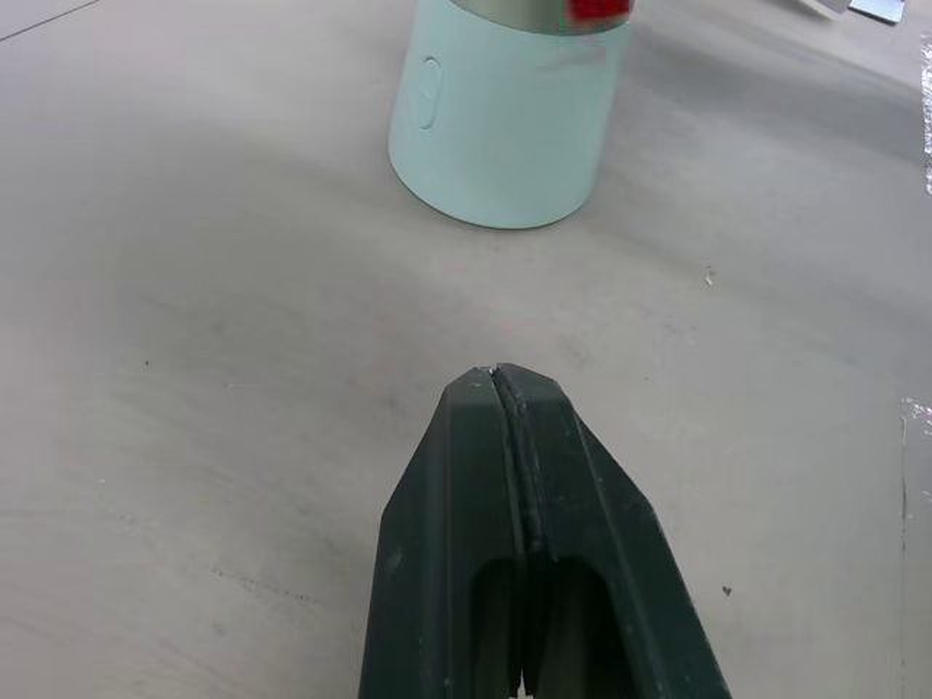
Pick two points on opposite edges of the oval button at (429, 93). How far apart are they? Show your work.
Physical size ≈ 2.0 cm
Edge pixels: (425, 129), (434, 59)
Apparent size = √((434 - 425)² + (129 - 59)²) = 71 px
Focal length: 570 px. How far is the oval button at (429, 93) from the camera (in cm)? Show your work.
Distance from the camera = focal length · physical size / apparent size = 570 · 2.0 / 71 = 16.1 cm
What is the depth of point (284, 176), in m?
0.20
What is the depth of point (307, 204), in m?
0.19
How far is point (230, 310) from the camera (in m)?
0.16
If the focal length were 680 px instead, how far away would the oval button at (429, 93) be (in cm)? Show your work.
Distance from the camera = focal length · physical size / apparent size = 680 · 2.0 / 71 = 19.2 cm
